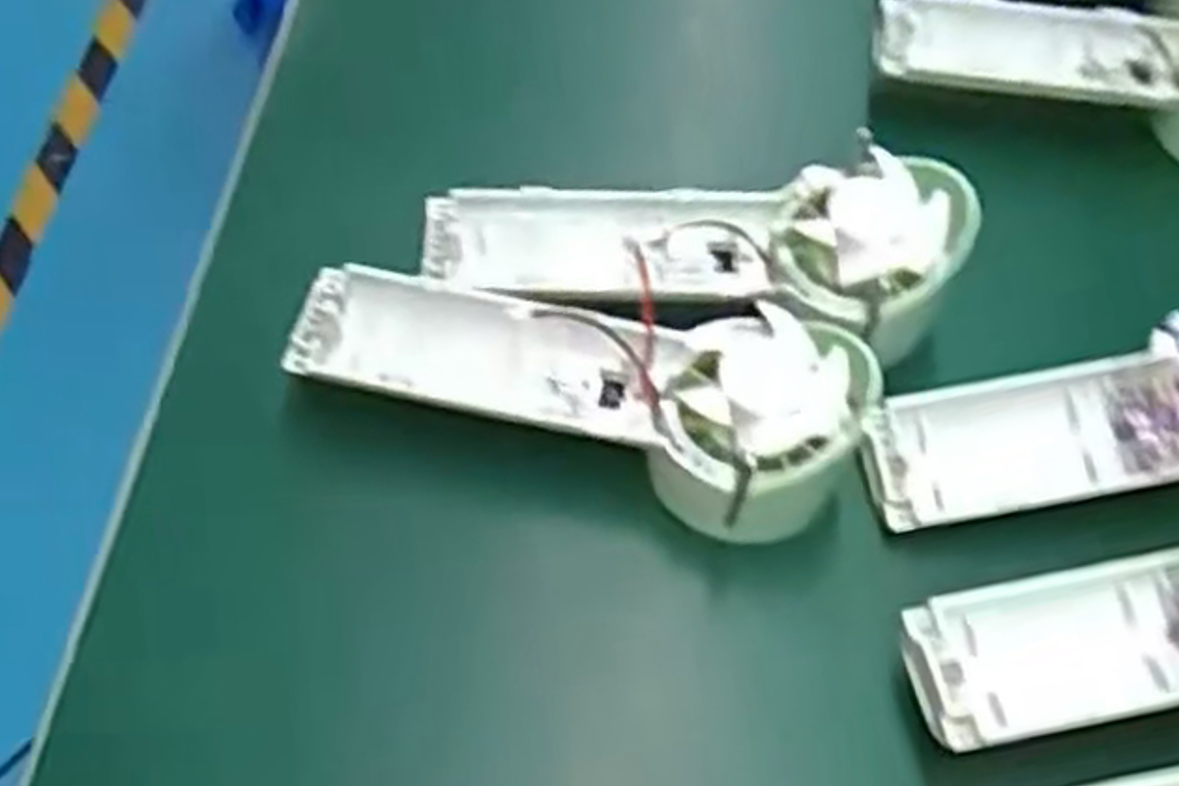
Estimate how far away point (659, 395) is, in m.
0.379
